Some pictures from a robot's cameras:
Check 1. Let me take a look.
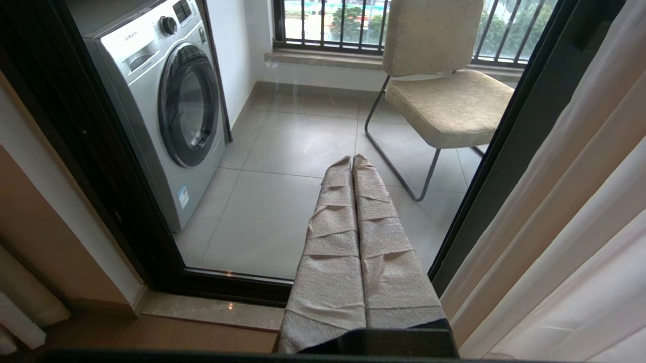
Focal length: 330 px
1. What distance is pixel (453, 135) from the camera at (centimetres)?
127.7
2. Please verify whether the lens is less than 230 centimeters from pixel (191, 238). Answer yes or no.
yes
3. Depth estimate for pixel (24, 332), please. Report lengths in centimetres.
92.9
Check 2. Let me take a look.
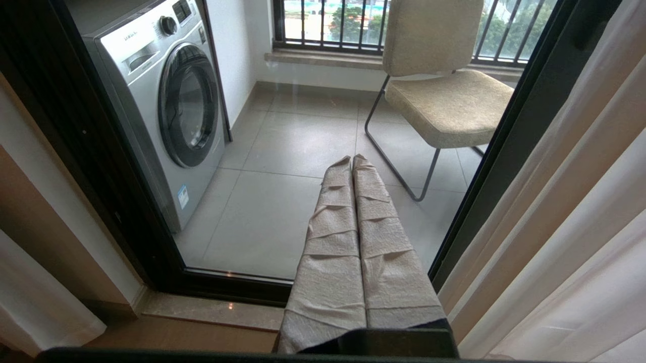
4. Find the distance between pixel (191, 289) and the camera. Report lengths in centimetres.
115.9
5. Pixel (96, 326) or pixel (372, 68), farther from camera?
pixel (372, 68)
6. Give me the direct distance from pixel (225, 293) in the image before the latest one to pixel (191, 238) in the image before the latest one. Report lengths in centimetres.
31.7
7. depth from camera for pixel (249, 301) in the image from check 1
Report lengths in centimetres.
114.5
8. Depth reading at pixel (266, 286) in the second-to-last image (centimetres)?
112.7
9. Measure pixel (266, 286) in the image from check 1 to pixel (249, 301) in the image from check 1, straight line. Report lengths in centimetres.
9.0
